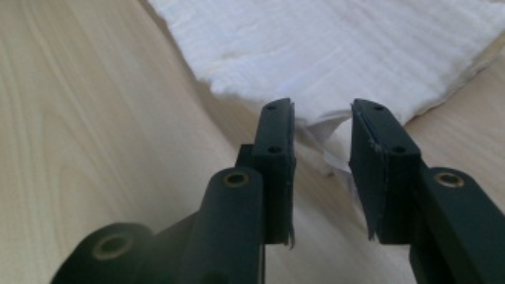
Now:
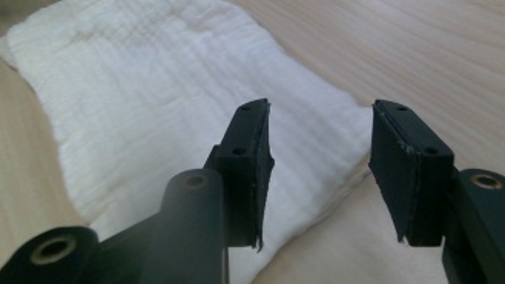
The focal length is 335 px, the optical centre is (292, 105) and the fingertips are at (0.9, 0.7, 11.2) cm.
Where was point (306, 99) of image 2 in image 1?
out of view
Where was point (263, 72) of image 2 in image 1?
out of view
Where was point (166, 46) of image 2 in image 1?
out of view
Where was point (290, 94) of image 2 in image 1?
out of view
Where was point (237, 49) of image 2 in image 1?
out of view
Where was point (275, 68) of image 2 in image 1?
out of view
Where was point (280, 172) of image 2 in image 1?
[401, 57]
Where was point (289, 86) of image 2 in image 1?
out of view
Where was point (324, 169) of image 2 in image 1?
[451, 52]
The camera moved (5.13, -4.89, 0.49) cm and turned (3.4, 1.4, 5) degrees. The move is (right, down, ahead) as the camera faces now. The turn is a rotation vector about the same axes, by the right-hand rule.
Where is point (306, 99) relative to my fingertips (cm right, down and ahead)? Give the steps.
Same point in image 1: out of view, so can't triangulate
Depth by eye ≈ 17.8 cm
Right of the camera = (x − centre x) × depth / focal length = (306 − 292) × 17.8 / 335 = 0.7 cm
Down from the camera = (y − centre y) × depth / focal length = (99 − 105) × 17.8 / 335 = -0.3 cm
Offset = (right, down, depth) − fingertips = (0.7, -0.3, 17.8) − (0.9, 0.7, 11.2) = (-0.2, -1.0, 6.6) cm
Between the fingers? no
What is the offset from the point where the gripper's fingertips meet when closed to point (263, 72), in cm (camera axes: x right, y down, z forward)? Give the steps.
Same point in image 1: out of view, so can't triangulate
Depth by eye ≈ 19.1 cm
Right of the camera = (x − centre x) × depth / focal length = (263 − 292) × 19.1 / 335 = -1.7 cm
Down from the camera = (y − centre y) × depth / focal length = (72 − 105) × 19.1 / 335 = -1.9 cm
Offset = (right, down, depth) − fingertips = (-1.7, -1.9, 19.1) − (0.9, 0.7, 11.2) = (-2.6, -2.6, 7.9) cm
Between the fingers? no
